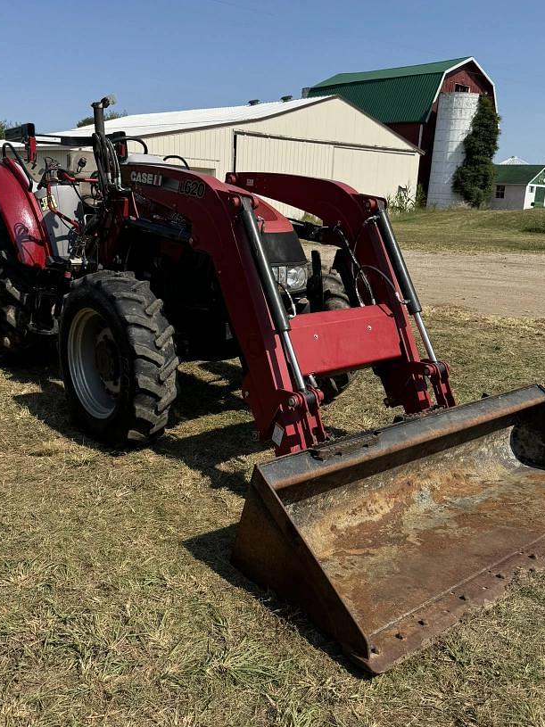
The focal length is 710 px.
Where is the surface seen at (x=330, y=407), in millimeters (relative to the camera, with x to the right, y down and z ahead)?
(427, 319, 5251)

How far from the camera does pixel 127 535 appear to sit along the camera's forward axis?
3.32 m

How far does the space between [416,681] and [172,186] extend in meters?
2.99

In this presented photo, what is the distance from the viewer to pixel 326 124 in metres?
26.1

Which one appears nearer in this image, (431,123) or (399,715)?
(399,715)

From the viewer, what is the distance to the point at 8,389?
17.4ft

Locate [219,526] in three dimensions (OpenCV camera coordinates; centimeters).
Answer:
(-25, 78, 345)

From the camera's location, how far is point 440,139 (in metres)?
35.4

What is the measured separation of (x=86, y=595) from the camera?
2.86 meters

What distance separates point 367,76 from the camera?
38705 millimetres

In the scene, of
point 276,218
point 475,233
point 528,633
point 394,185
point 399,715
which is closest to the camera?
point 399,715

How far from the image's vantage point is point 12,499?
3607 mm

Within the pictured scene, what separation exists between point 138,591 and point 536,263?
15115mm

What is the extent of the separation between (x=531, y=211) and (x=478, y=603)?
91.2 ft

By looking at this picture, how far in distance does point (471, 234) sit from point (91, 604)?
23.4 metres

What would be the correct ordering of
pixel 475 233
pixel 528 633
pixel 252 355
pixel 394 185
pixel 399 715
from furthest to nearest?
pixel 394 185 > pixel 475 233 > pixel 252 355 > pixel 528 633 > pixel 399 715

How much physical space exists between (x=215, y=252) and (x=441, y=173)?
34.2m

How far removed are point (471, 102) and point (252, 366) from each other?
35334 millimetres

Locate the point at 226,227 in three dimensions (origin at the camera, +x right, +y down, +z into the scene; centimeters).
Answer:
(-25, -73, 377)

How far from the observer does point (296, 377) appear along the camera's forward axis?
135 inches

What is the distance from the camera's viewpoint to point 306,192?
4627 mm

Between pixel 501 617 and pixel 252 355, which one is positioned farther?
pixel 252 355

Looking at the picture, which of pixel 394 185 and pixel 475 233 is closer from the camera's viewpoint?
pixel 475 233
